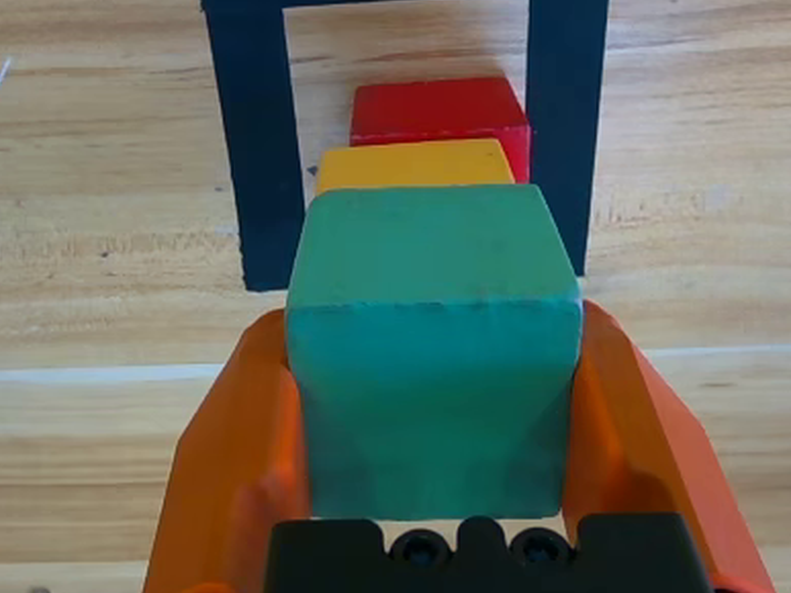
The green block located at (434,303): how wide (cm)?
4.0 cm
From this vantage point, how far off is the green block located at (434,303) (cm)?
11.0 cm
